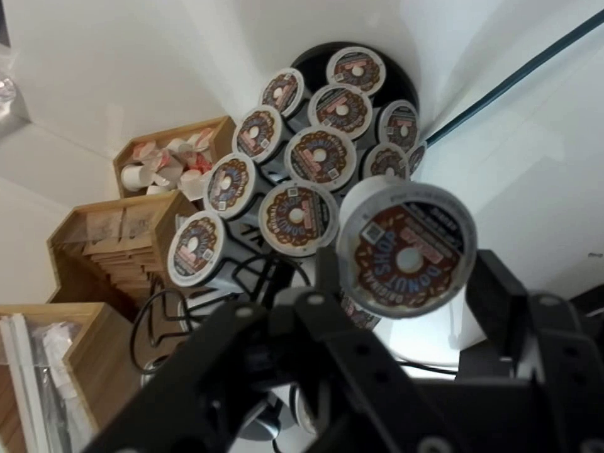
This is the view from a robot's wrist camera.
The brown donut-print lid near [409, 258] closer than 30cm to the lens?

yes

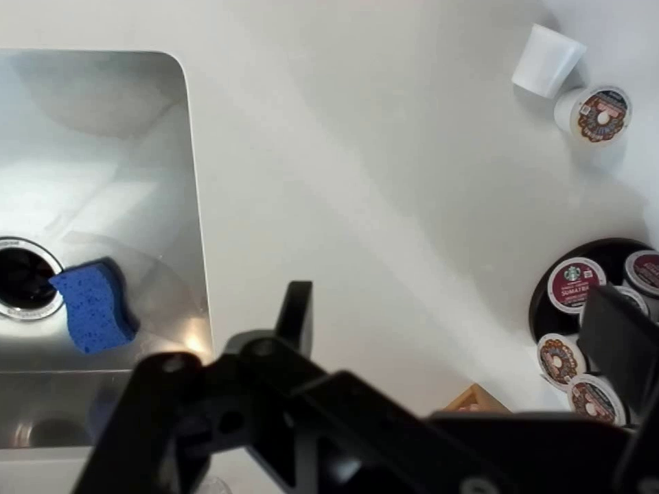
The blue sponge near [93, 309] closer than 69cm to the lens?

yes

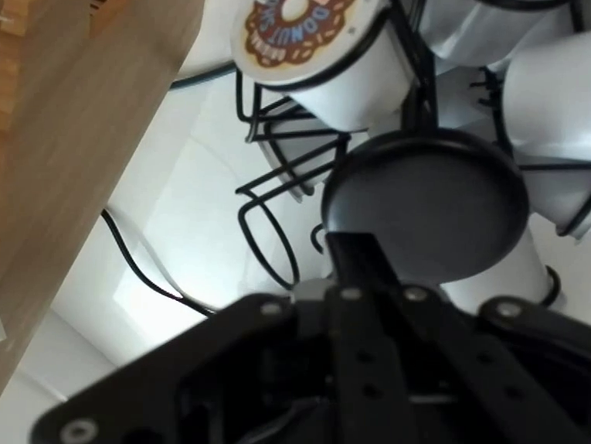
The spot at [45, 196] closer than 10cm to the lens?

no

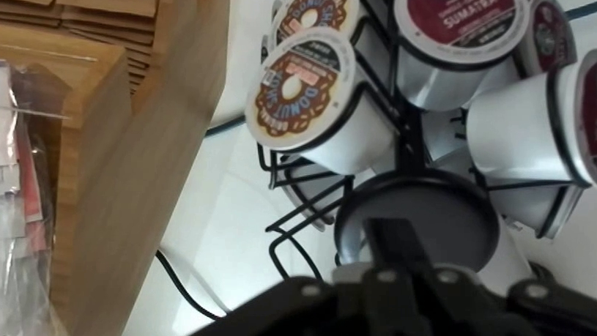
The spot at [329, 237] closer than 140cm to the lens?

yes

